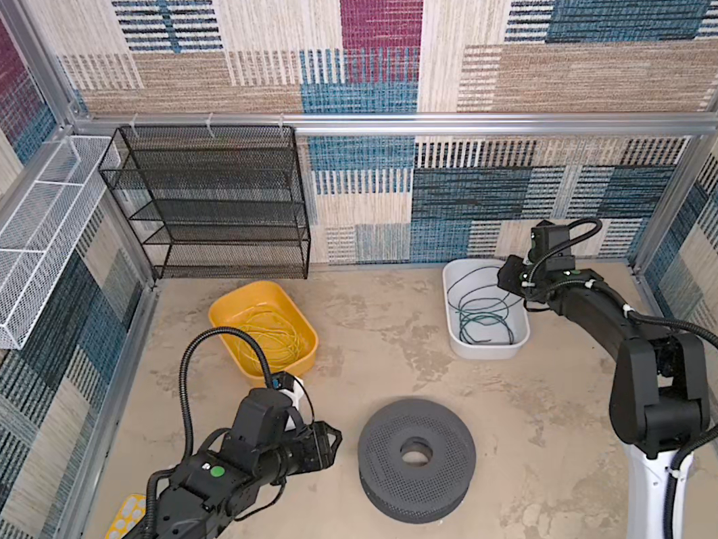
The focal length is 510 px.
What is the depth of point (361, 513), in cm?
87.4
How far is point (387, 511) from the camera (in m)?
0.860
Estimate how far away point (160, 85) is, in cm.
92.0
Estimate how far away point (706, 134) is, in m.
0.996
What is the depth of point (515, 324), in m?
1.114
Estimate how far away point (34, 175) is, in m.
0.831
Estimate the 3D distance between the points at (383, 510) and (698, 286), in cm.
79.5
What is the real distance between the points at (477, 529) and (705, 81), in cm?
90.6
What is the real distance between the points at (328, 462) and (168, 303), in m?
0.660
